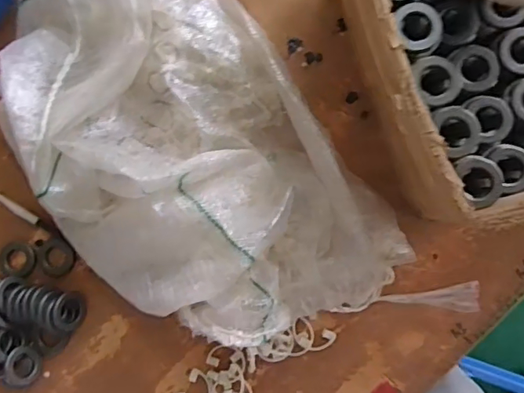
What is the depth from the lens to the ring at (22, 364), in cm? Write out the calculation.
Edges: (22, 345), (22, 388)
True span parallel to the image plane ≈ 5.1 cm
Apparent span = 388 - 345 = 43 px
Focal length ≈ 500 px
Depth = focal length * true span / apparent span = 500 * 5.1 / 43 = 59.3 cm
